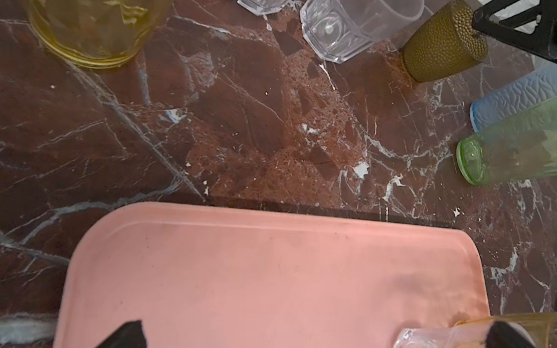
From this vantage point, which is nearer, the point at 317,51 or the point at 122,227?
the point at 122,227

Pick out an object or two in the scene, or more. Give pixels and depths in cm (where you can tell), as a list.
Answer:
- orange glass [532, 346]
- dotted amber glass [444, 43]
- pink tray [256, 268]: 23.9 cm

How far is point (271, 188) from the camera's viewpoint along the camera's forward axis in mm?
263

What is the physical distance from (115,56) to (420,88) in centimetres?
34.3

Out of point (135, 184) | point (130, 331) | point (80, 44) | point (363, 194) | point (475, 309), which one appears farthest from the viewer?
point (475, 309)

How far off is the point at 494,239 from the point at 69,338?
44.8 cm

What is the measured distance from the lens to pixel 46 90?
20.3cm

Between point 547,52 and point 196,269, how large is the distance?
0.936ft

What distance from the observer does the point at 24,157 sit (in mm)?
192

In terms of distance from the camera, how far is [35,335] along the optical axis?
18.0cm

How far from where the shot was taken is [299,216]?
0.833 feet

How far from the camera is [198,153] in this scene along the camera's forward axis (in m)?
0.240

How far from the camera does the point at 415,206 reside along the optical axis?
34.9 cm

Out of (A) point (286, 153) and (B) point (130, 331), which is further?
(A) point (286, 153)

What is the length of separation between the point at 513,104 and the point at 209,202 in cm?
40.4

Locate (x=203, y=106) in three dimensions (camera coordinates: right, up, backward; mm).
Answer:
(-52, 46, -249)

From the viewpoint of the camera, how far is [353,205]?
11.91 inches

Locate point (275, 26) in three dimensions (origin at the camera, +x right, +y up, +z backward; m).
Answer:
(-0.001, 0.126, -0.303)
